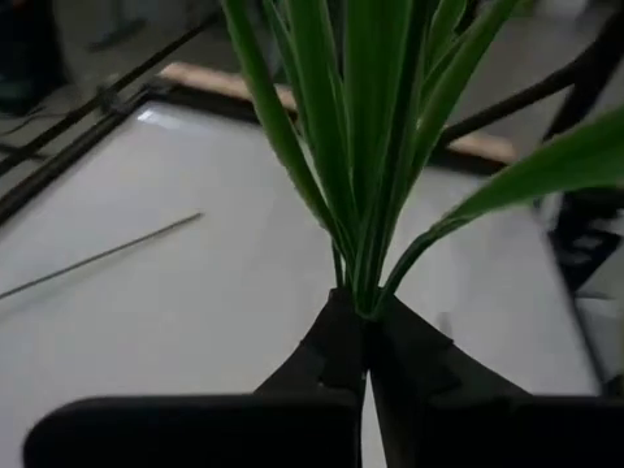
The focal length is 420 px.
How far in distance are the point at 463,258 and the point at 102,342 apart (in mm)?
465

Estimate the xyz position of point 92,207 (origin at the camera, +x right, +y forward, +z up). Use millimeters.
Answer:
(-287, 560, 35)

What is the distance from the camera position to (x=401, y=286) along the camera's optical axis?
53.6 cm

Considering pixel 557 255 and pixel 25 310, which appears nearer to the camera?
pixel 25 310

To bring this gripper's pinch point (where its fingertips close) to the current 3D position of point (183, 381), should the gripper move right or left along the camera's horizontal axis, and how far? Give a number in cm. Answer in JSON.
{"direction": "left", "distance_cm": 13.6}

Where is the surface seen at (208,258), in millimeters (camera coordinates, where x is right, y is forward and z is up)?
(-127, 524, -30)

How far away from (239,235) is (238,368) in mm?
193

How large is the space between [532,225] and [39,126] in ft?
7.645

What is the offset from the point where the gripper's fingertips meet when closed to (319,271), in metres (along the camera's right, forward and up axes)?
(-0.005, 0.428, -0.027)

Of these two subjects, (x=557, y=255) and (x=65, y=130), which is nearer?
(x=557, y=255)

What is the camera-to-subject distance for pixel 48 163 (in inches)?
23.46

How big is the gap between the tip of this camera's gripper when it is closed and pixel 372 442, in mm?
327

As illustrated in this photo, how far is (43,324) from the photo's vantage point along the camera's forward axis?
0.427m

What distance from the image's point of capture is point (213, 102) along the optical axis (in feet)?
2.634

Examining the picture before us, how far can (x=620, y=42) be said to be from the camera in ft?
1.906

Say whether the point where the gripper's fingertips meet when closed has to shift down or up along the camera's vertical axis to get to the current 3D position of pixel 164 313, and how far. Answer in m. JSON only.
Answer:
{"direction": "down", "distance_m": 0.066}

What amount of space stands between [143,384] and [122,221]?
234mm

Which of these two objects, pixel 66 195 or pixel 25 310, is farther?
pixel 66 195

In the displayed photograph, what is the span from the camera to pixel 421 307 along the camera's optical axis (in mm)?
514

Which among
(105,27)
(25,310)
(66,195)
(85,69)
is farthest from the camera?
(105,27)

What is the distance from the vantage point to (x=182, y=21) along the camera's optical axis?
3.539 meters

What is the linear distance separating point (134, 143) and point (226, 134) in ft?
0.495

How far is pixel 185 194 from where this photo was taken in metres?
0.606

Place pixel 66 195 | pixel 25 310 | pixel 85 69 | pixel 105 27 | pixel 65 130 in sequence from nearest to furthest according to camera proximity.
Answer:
pixel 25 310, pixel 66 195, pixel 65 130, pixel 85 69, pixel 105 27

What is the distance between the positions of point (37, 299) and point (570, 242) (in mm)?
880

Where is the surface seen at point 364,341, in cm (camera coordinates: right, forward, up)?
(1.0, 7.7, -2.0)

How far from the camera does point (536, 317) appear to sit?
529 millimetres
